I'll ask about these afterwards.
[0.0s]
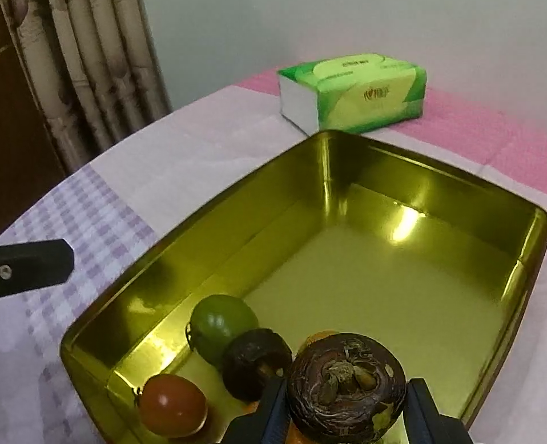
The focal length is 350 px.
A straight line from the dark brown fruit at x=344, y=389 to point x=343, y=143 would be 20 centimetres long.
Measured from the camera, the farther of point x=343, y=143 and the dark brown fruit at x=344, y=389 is point x=343, y=143.
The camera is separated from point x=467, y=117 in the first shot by 36 centimetres.
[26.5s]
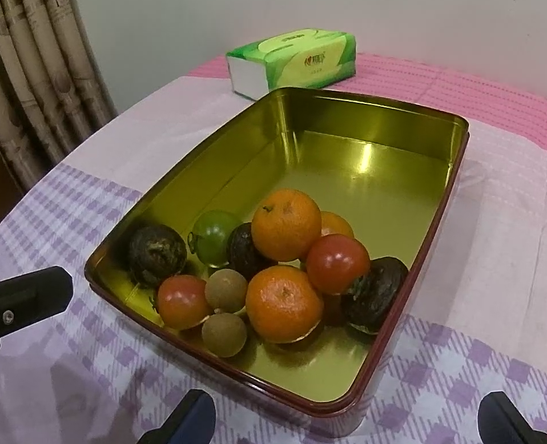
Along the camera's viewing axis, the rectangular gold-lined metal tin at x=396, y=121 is 28 centimetres out.
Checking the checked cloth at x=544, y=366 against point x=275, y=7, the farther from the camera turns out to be point x=275, y=7.
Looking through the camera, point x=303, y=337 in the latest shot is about 18 centimetres away.
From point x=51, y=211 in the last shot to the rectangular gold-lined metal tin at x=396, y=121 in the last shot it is 38 centimetres.
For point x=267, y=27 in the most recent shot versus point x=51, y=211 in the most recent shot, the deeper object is point x=267, y=27 in the most recent shot.
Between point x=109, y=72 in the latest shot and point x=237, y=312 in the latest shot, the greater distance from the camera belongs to point x=109, y=72 in the latest shot.
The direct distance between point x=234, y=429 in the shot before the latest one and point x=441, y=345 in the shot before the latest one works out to 13 centimetres.
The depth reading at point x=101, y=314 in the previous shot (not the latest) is 17 centimetres.
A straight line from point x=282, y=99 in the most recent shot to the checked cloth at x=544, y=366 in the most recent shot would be 30 centimetres long.
